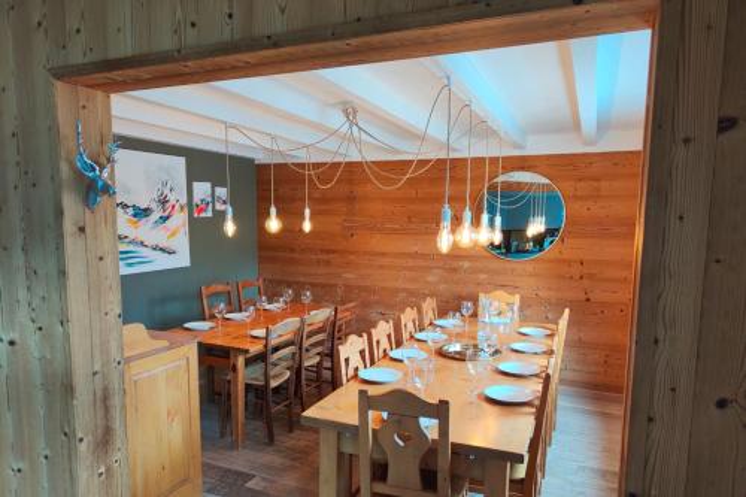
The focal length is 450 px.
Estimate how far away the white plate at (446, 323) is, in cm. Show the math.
Opposite edges: (432, 323), (463, 324)
Physical size: about 26.8 cm
Size in pixels = sqrt((463 - 432)^2 + (324 - 323)^2) = 31 px
Depth = focal length * physical size / size in pixels = 450 * 26.8 / 31 = 389.0 cm
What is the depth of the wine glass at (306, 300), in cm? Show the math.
Opposite edges: (306, 286), (306, 313)
Physical size: about 26.5 cm
Size in pixels = 313 - 286 = 27 px
Depth = focal length * physical size / size in pixels = 450 * 26.5 / 27 = 441.7 cm
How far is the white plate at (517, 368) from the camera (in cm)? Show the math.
Opposite edges: (495, 367), (540, 370)
Physical size: about 27.2 cm
Size in pixels = sqrt((540 - 495)^2 + (370 - 367)^2) = 45 px
Depth = focal length * physical size / size in pixels = 450 * 27.2 / 45 = 272.0 cm
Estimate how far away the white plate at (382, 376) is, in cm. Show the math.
Opposite edges: (357, 375), (401, 375)
Physical size: about 25.9 cm
Size in pixels = 401 - 357 = 44 px
Depth = focal length * physical size / size in pixels = 450 * 25.9 / 44 = 264.9 cm
